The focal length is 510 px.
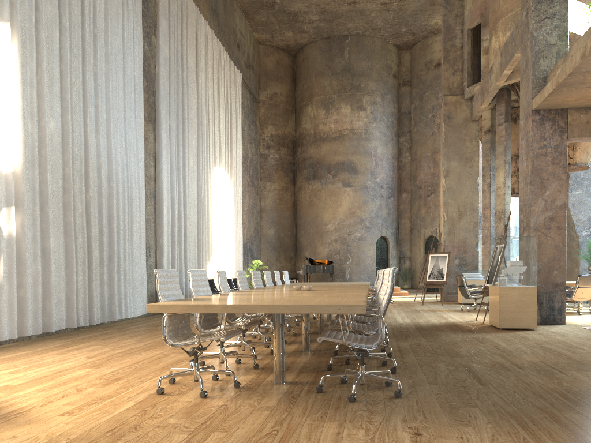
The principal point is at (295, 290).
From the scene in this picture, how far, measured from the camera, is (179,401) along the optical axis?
391cm

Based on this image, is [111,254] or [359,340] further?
[111,254]

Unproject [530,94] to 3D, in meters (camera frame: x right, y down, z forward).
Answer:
(4.22, -3.52, 9.10)

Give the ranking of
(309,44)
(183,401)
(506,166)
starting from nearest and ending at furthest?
1. (183,401)
2. (506,166)
3. (309,44)

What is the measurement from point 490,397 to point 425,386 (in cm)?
57

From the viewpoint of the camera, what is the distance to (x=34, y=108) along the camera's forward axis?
7.55 meters

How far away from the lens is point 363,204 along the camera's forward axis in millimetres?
22940

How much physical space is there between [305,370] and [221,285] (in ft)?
4.77

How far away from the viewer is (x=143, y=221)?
37.0ft

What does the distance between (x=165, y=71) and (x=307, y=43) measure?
43.0 feet

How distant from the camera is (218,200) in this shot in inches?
656

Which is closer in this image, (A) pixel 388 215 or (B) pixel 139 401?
(B) pixel 139 401

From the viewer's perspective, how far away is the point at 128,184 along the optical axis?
10.4 m

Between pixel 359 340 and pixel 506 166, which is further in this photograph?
pixel 506 166

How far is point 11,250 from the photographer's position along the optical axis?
23.1 feet

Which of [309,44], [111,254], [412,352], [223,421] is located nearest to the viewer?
[223,421]

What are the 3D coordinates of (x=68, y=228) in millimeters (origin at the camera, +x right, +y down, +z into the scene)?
(-3746, -1024, 8387)

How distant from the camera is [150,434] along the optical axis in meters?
3.12

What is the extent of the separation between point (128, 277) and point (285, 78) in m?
17.2

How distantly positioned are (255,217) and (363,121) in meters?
6.49

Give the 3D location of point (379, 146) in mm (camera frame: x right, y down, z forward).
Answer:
(3828, -6533, 23120)

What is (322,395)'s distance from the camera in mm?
4040

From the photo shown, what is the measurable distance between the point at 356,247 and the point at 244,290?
1694 centimetres
